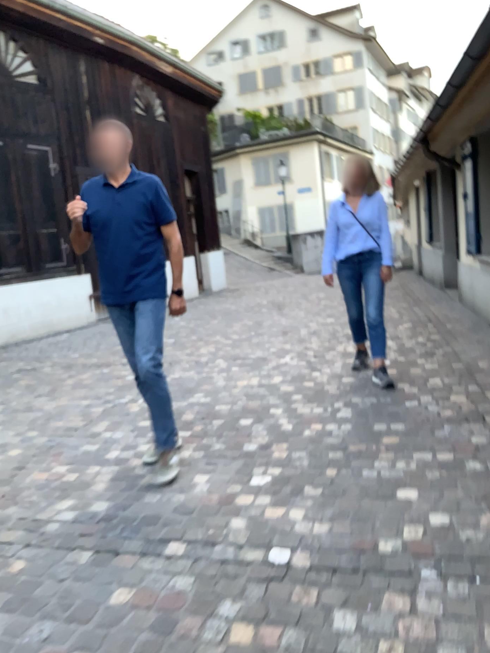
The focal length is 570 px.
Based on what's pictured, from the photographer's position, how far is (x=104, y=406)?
172 inches

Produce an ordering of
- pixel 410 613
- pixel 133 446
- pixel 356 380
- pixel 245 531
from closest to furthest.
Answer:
pixel 410 613 → pixel 245 531 → pixel 133 446 → pixel 356 380

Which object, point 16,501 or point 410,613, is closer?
point 410,613

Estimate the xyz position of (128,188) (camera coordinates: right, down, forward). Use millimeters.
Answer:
(-611, -723, 2989)

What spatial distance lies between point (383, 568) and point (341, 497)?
53 centimetres

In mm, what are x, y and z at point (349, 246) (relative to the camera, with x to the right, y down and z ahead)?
(773, -589, 4241)

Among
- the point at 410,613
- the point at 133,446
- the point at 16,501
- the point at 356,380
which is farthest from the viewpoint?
the point at 356,380

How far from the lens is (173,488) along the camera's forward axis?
2.82 m

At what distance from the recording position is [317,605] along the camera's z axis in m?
1.89

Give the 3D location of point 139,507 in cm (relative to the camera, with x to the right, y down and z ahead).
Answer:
(-49, 84, 267)

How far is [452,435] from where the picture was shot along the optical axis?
307cm

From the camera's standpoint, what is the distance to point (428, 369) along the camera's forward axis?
4398 millimetres

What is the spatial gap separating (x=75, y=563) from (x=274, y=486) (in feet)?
3.13

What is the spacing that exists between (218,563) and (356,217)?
110 inches

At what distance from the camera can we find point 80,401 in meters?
4.57

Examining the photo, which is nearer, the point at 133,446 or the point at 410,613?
the point at 410,613

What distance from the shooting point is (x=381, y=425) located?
11.1ft

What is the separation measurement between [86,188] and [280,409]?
188 centimetres

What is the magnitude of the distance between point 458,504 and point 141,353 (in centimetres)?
173

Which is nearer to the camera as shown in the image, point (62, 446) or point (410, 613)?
point (410, 613)

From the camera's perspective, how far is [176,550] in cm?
229

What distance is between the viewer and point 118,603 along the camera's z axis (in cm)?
202

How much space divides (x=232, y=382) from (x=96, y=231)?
2008 mm
